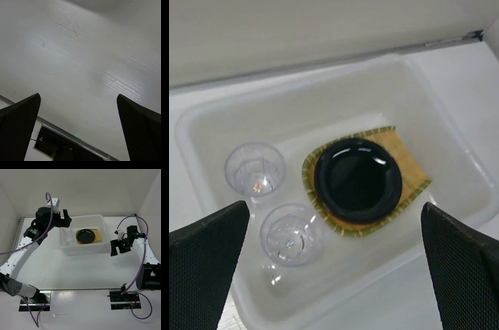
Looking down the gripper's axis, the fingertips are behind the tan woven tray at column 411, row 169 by twenty-seven centimetres.
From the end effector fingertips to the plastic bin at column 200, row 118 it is thirty-one centimetres.
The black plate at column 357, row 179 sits fifty centimetres from the camera.
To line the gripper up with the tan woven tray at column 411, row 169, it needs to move twelve centimetres right.
